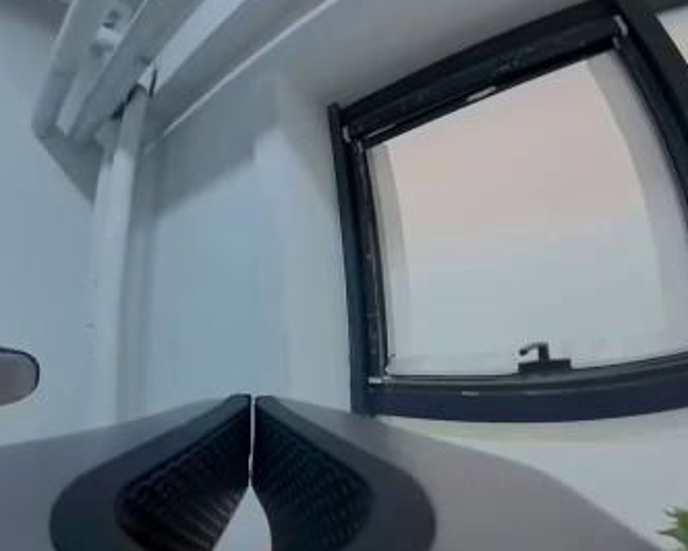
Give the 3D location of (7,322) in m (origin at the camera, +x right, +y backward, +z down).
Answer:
(-1.256, -0.760, 0.214)

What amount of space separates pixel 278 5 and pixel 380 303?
0.916 metres

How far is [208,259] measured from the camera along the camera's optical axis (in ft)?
2.771

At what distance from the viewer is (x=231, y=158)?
2.735ft

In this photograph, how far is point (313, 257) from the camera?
0.756 m

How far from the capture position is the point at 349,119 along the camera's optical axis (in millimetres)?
922

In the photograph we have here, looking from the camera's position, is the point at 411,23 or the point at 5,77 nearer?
the point at 411,23

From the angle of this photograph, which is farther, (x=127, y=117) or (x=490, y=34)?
(x=127, y=117)

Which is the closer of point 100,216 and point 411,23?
point 411,23

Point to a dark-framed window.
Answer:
(543, 243)

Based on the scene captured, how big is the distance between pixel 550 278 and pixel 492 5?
25.48 inches

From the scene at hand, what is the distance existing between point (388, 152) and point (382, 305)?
0.444m

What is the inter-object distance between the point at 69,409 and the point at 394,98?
167.5 cm

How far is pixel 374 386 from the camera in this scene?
818 mm

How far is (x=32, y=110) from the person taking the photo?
0.849 m

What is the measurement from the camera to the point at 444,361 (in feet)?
2.571

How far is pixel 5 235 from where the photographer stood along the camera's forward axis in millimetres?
769

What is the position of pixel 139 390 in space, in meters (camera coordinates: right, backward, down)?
(-0.738, -0.976, 0.452)
